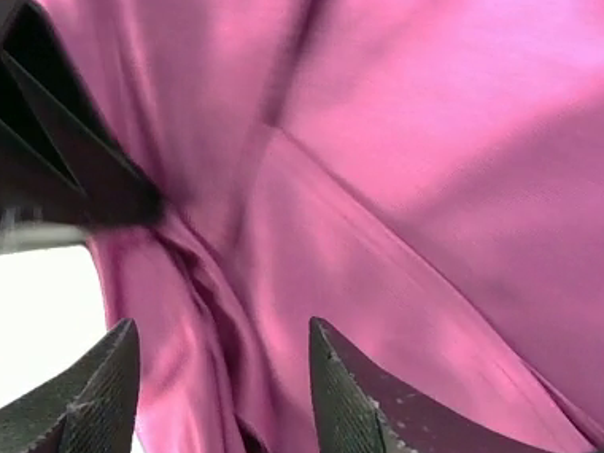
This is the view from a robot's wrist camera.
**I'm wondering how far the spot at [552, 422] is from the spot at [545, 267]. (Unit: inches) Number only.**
1.6

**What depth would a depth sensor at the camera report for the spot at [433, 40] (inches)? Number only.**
6.9

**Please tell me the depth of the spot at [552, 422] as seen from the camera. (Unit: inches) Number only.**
6.6

